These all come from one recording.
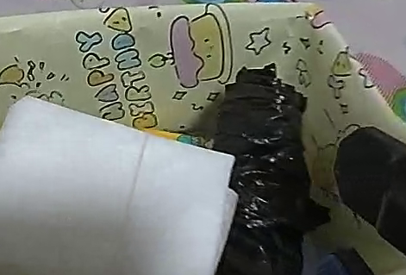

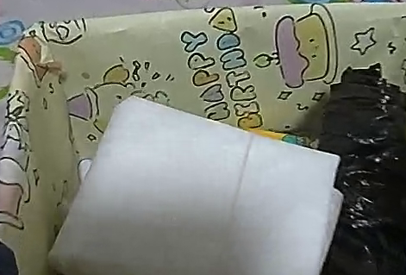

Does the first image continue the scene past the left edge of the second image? No.
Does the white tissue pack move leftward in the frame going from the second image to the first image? Yes.
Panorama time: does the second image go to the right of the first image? No.
